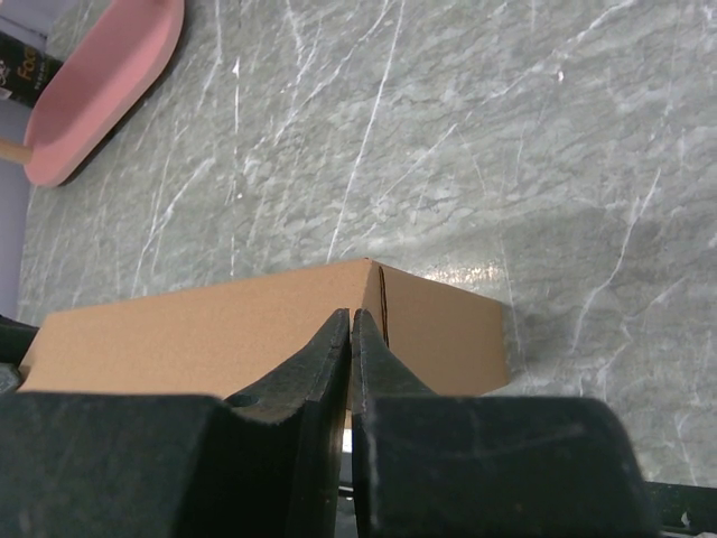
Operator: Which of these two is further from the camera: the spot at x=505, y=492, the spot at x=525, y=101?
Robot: the spot at x=525, y=101
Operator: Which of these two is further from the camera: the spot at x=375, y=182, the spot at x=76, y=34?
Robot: the spot at x=76, y=34
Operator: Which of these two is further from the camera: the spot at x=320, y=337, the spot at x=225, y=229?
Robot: the spot at x=225, y=229
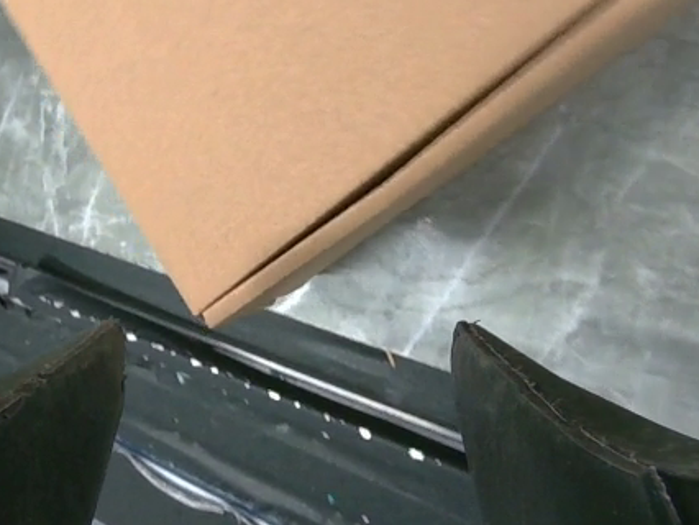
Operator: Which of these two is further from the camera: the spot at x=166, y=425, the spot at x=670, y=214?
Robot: the spot at x=166, y=425
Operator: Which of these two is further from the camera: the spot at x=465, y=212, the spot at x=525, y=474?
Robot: the spot at x=465, y=212
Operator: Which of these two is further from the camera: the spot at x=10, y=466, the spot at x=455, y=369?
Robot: the spot at x=455, y=369
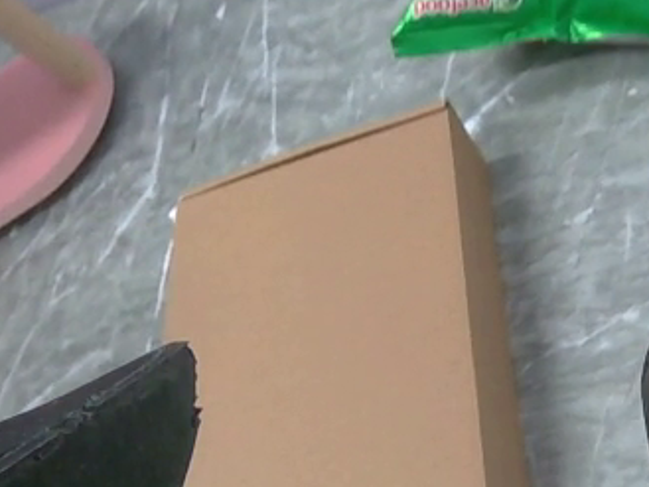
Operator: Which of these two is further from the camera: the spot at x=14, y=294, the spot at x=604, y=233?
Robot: the spot at x=14, y=294
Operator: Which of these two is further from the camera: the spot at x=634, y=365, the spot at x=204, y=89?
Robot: the spot at x=204, y=89
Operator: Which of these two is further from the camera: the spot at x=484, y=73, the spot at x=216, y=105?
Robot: the spot at x=216, y=105
